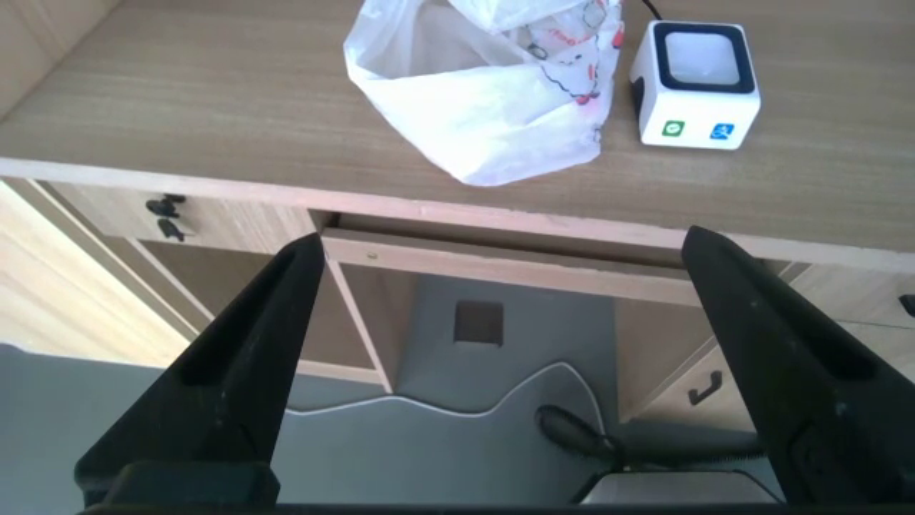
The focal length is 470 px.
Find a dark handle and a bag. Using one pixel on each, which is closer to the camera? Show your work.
Dark handle: pixel (696, 398), depth ≈ 78.1 cm
Bag: pixel (481, 73), depth ≈ 37.1 cm
Compare the depths: 37.1 < 78.1
Answer: bag
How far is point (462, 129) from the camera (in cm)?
38.4
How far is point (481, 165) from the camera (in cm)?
40.8
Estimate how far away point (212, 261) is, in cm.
77.8
